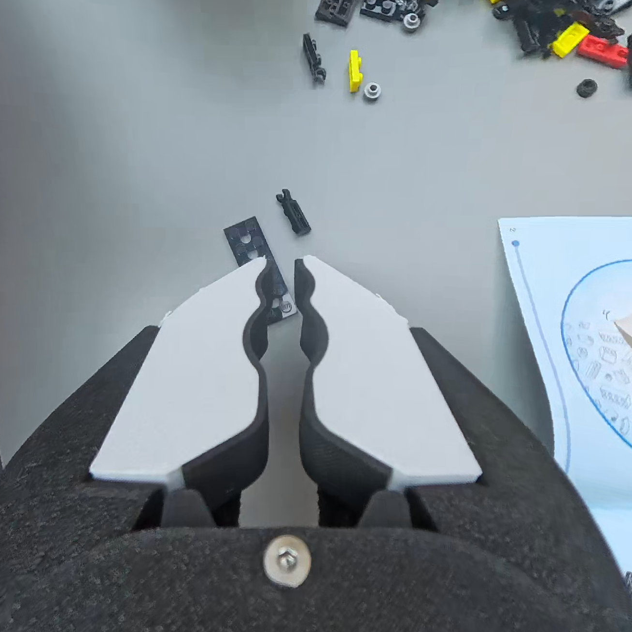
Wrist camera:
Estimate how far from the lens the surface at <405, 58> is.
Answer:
0.185 m
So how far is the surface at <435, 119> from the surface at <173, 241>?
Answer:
0.136 m
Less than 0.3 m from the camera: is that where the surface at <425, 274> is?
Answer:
yes
